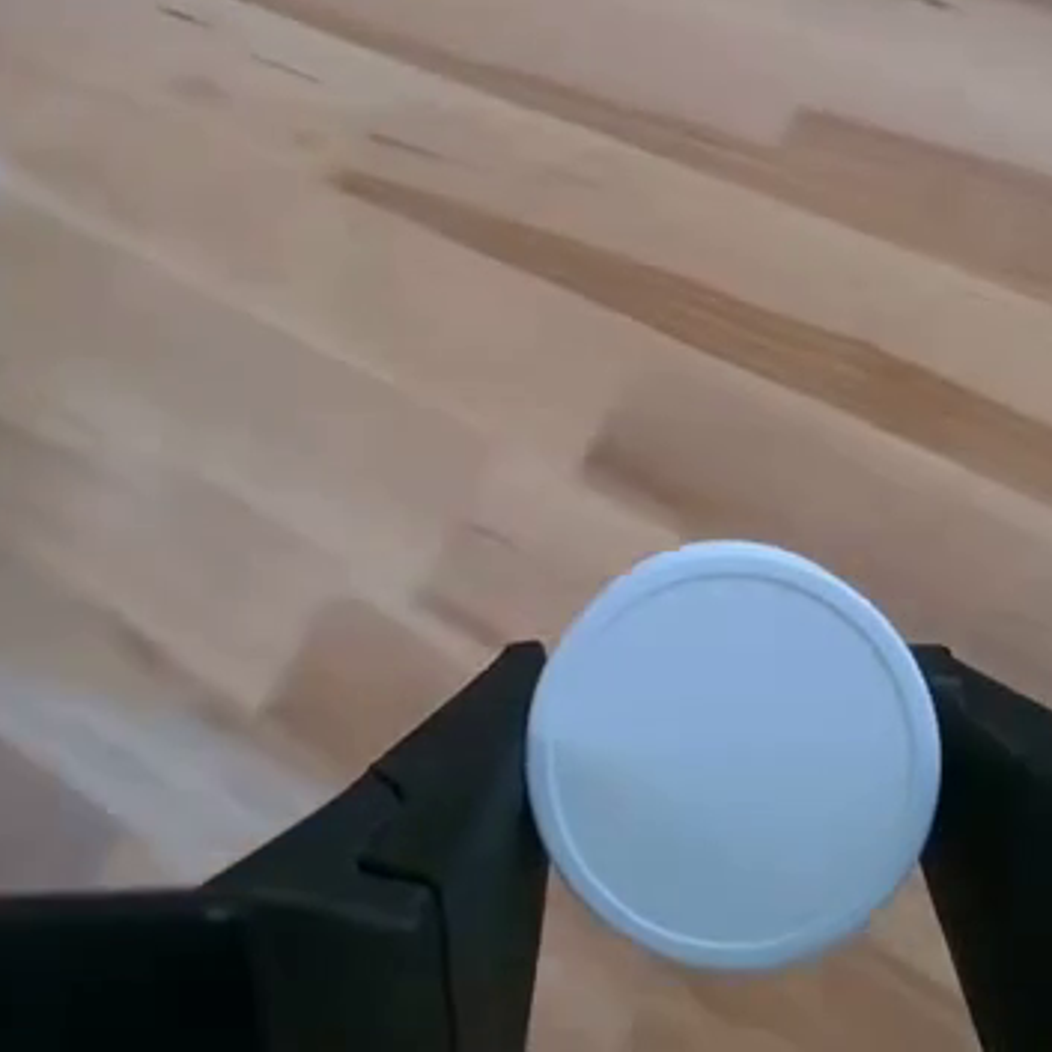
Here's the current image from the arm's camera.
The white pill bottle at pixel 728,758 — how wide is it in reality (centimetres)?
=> Around 4 cm across.
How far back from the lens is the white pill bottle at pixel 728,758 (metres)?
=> It's roughly 0.08 m from the lens.
